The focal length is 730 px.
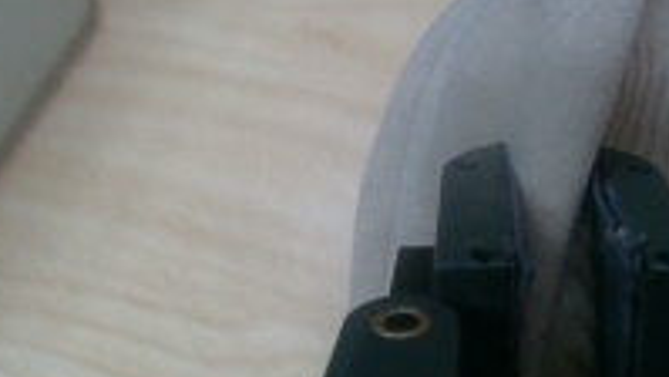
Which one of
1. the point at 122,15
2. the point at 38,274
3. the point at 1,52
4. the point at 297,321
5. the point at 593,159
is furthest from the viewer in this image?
the point at 122,15

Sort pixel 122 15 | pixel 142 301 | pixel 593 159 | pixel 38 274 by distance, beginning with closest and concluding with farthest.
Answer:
pixel 593 159 → pixel 142 301 → pixel 38 274 → pixel 122 15

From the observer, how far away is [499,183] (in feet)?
0.30

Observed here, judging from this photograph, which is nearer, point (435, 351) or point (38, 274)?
point (435, 351)

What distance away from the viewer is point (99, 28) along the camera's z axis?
0.943 ft

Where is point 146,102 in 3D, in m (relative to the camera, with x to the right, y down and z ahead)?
(-0.060, -0.028, 0.254)

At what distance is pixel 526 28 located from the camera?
106mm

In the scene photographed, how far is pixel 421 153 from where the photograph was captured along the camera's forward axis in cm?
12.5

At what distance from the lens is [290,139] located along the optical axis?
218 mm

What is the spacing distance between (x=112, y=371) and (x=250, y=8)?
0.13m

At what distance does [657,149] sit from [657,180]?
1.55 inches

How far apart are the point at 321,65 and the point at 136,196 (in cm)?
6.7

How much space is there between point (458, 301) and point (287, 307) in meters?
0.12

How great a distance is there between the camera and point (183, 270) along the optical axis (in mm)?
210

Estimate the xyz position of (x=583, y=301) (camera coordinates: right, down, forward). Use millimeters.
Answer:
(32, 15, 91)

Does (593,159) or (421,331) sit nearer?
(421,331)

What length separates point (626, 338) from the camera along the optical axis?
0.239 feet

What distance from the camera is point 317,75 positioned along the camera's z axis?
227 mm

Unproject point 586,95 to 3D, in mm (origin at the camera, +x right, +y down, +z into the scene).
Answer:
(34, -13, 95)

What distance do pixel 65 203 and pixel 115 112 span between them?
3.4 cm

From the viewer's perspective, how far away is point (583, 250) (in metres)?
0.09

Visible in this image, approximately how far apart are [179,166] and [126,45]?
6.8 centimetres

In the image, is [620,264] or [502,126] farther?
[502,126]
